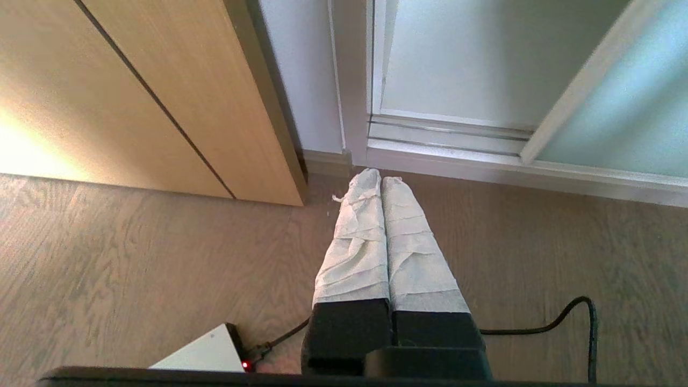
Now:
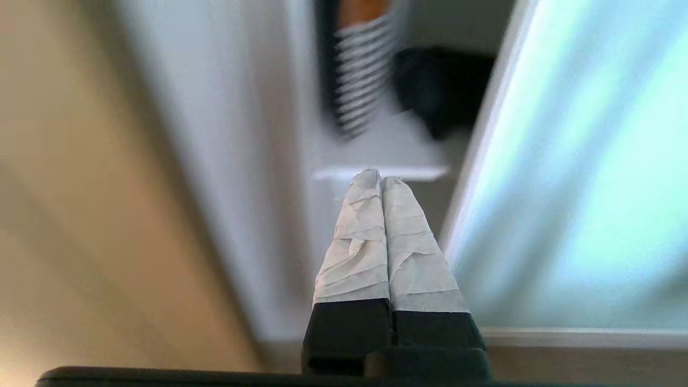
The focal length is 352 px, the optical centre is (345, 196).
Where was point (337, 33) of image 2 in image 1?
out of view
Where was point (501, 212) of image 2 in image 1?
out of view
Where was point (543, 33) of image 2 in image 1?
out of view
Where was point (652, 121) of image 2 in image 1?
out of view
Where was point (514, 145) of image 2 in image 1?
out of view
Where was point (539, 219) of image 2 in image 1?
out of view
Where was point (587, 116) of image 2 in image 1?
out of view
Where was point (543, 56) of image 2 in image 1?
out of view
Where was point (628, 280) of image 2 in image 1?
out of view
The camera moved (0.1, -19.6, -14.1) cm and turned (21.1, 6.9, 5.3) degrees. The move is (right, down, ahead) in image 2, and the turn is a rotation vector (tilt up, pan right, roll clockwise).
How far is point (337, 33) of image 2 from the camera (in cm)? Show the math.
Same point in image 1: out of view, so can't triangulate
Depth by eye ≈ 54.6 cm
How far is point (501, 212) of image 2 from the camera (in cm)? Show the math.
Same point in image 1: out of view, so can't triangulate
Depth by eye ≈ 58.0 cm
